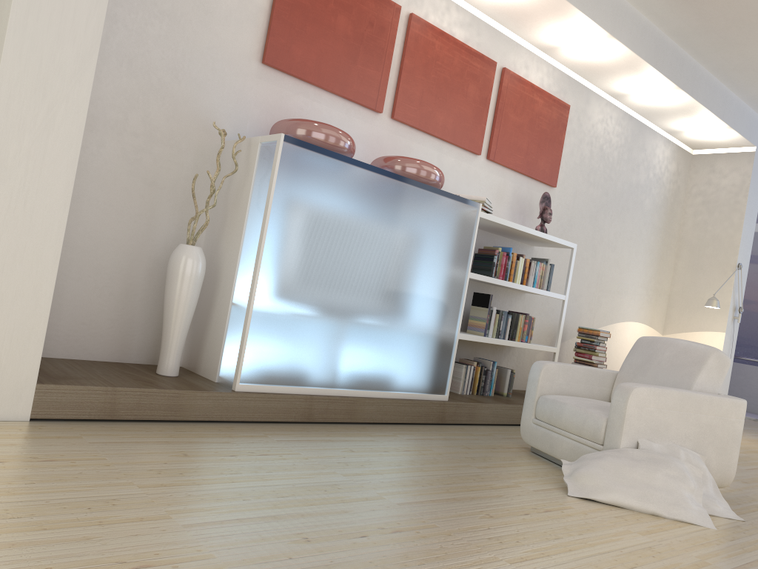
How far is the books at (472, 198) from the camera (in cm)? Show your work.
Opposite edges: (456, 194), (491, 207)
Real size ≈ 29.4 cm
Size in the image = √((491 − 456)² + (207 − 194)²) = 37 px
Focal length ≈ 660 px
Depth = focal length × real size / size in the image = 660 × 29.4 / 37 = 524.4 cm
